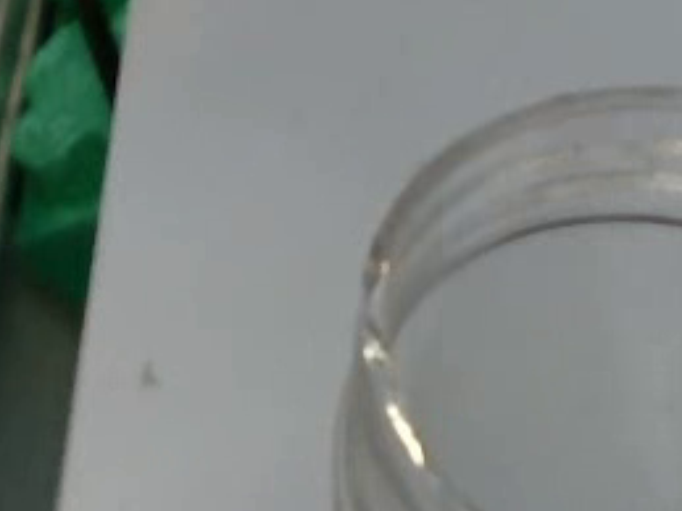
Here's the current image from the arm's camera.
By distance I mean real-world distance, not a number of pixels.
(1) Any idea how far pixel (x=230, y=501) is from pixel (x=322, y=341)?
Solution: 0.077 m
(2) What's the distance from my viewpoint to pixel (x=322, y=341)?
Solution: 0.642 m
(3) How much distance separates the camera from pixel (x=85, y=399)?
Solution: 0.686 m
